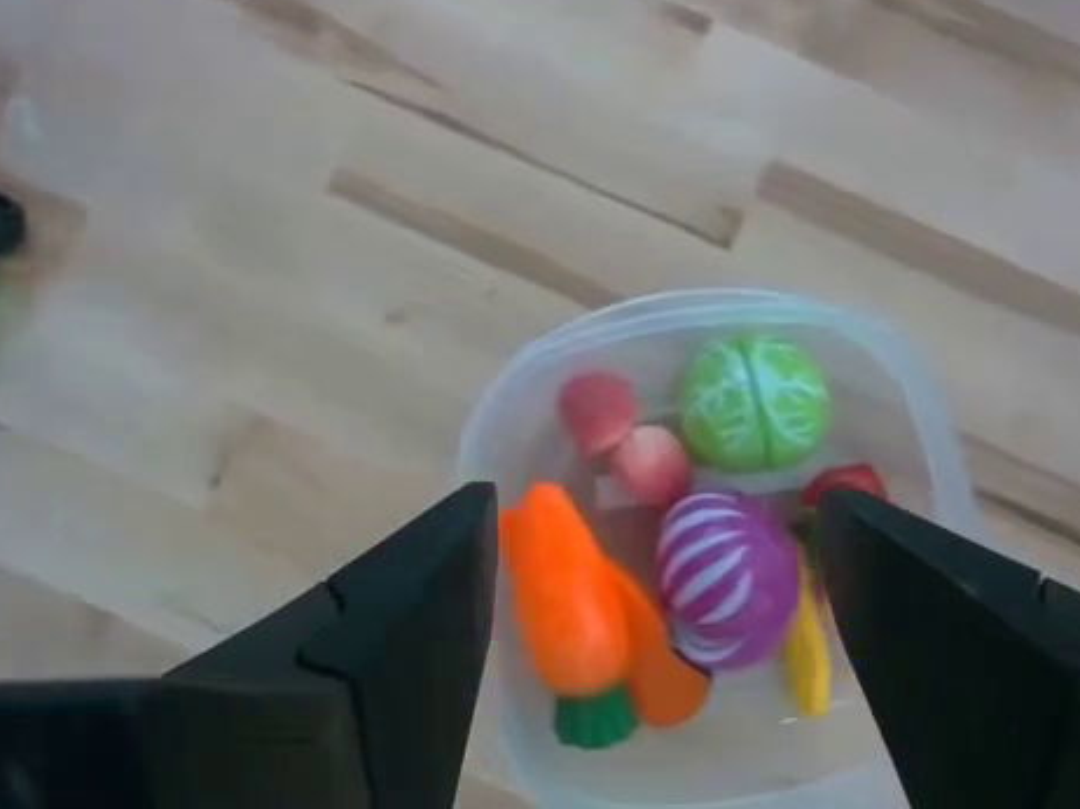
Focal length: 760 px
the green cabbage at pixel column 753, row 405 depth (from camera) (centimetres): 25
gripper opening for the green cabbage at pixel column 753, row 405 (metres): 0.05
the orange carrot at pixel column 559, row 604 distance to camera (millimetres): 243
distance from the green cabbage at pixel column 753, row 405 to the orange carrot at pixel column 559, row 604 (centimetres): 9
